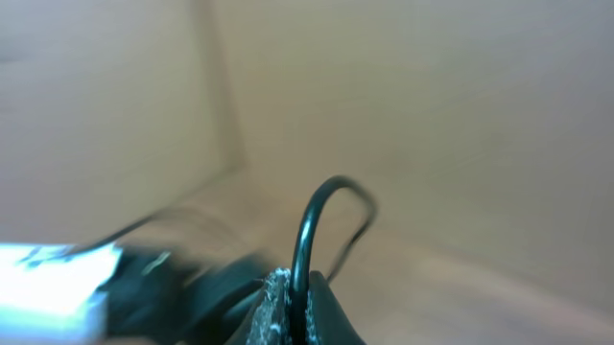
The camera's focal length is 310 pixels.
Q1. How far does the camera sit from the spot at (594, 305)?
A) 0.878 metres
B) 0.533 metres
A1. B

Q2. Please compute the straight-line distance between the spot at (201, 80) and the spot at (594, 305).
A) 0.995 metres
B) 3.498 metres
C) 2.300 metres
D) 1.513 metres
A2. A

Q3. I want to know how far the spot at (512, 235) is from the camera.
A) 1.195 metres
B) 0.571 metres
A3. B

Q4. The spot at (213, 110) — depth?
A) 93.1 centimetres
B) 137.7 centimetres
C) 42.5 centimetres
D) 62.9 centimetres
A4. A

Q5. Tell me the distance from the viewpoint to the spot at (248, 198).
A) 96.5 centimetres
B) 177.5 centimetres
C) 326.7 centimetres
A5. A

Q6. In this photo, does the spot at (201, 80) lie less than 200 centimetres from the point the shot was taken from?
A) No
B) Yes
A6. B

